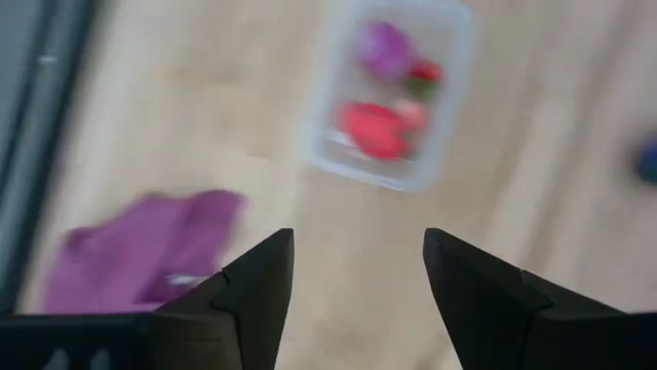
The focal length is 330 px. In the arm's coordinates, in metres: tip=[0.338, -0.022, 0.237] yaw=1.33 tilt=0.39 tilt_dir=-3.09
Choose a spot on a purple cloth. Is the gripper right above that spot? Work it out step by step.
Purple cloth: at (162, 241)
Spot straight below the gripper: (369, 212)
Error right in the image: about -0.223 m
Error up in the image: about -0.029 m
Image right, in the arm's axes = (cos(yaw), sin(yaw)) = (cos(1.33), sin(1.33)) = (0.238, 0.971)
Image up, in the arm's axes = (-sin(yaw), cos(yaw)) = (-0.971, 0.238)
Move = error right * image right + error up * image up = -0.223 * (0.238, 0.971) + (-0.029) * (-0.971, 0.238) = (-0.025, -0.223) m
Target = tip + move = (0.338, -0.022) + (-0.025, -0.223) = (0.313, -0.245) m
Distance to move = sqrt((-0.025)^2 + (-0.223)^2) = 0.224 m
Lined up (within 0.02 m)? 0.224 >= 0.02, so no
